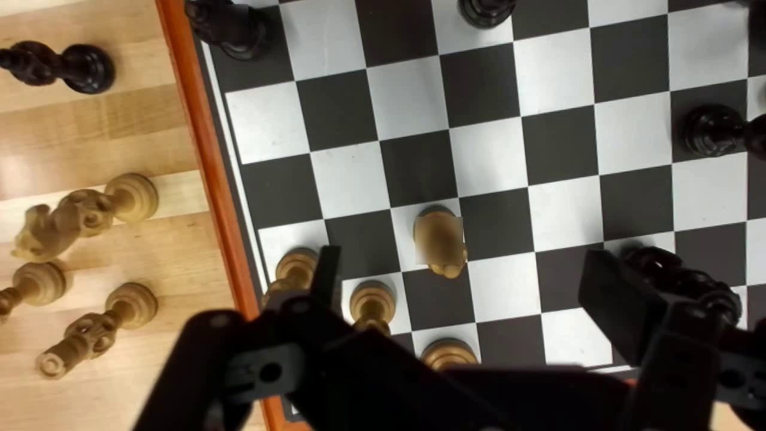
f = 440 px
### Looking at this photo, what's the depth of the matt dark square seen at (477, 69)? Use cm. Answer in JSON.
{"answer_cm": 23.8}

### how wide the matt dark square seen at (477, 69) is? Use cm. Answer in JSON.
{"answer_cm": 3.9}

